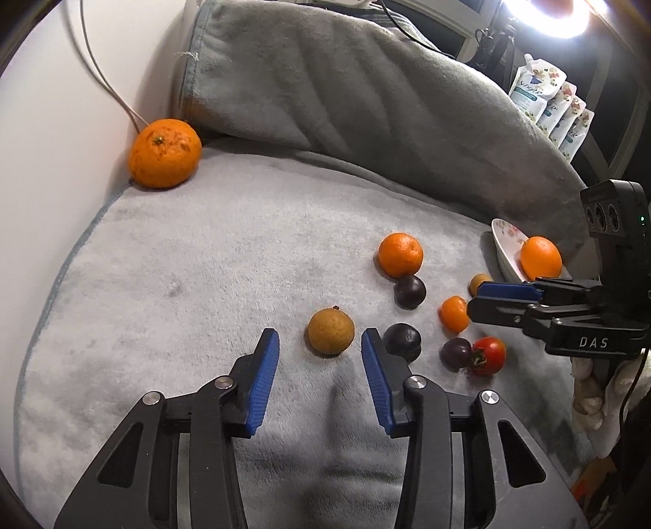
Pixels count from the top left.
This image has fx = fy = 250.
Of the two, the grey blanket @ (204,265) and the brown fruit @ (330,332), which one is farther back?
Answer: grey blanket
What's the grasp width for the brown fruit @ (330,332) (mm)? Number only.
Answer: 28
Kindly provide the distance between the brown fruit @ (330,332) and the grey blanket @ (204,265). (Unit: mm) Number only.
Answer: 94
